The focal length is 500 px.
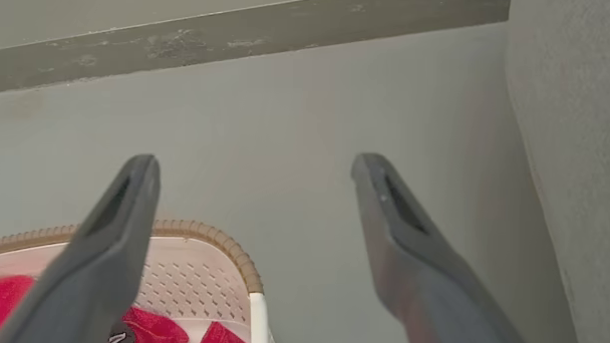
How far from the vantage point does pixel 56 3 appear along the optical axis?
643mm

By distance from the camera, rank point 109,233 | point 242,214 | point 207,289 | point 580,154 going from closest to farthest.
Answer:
point 109,233 < point 580,154 < point 207,289 < point 242,214

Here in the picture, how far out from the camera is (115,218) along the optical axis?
0.086 m

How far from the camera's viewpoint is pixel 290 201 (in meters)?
0.491

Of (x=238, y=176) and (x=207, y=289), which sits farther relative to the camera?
(x=238, y=176)

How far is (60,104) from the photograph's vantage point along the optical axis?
24.78 inches

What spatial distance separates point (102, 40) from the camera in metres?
0.594

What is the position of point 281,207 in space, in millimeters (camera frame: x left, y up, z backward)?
(24, -35, -489)

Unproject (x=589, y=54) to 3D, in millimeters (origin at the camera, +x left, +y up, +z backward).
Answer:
(-133, 56, -243)

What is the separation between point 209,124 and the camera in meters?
0.565

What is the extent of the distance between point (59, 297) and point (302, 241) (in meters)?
0.401

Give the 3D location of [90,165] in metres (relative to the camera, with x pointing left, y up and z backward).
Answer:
(0.256, 0.005, -0.561)

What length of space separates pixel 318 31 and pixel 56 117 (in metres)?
0.365

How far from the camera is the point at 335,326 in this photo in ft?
1.370

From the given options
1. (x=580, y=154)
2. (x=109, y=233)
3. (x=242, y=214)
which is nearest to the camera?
(x=109, y=233)

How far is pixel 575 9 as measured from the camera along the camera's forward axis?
25.7 centimetres

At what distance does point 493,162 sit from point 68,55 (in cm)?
52.8

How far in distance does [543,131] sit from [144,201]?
28.0cm

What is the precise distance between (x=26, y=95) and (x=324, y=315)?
0.527 metres

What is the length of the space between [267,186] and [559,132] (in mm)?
284

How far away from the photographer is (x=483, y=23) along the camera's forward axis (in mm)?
573

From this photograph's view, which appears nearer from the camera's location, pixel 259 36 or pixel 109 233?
pixel 109 233

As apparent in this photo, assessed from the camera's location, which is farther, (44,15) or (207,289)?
(44,15)
